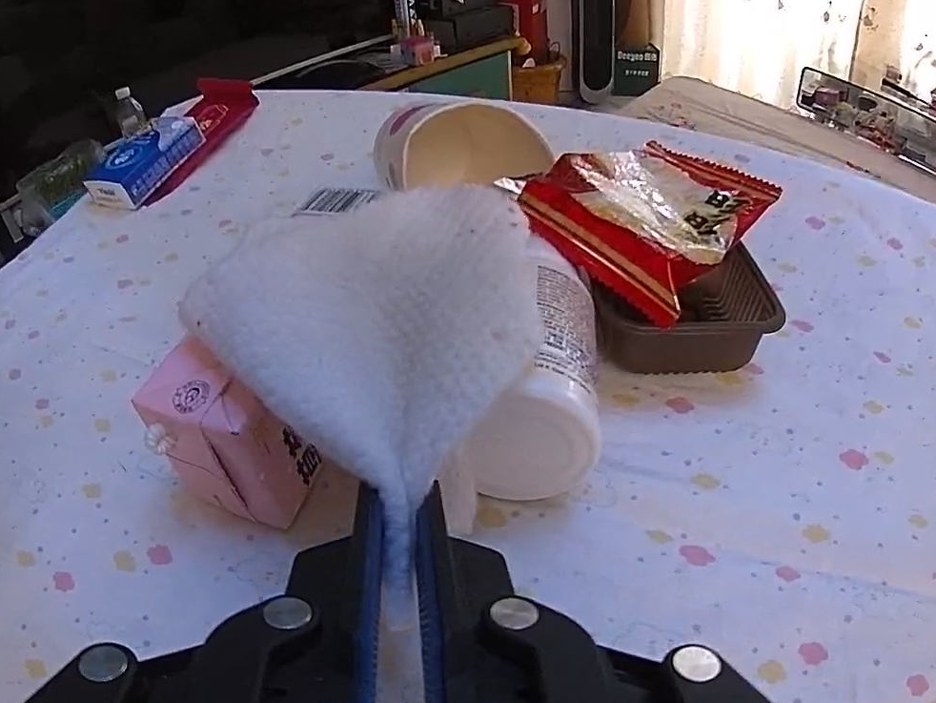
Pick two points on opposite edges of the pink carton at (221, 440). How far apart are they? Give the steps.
Actual span ≈ 5.9 cm
Endpoints: (150, 374), (298, 512)
Span in pixels = √((298 − 150)² + (512 − 374)²) = 202 px
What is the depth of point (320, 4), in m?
1.617
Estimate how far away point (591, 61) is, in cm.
206.2
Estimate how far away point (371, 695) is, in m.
0.070
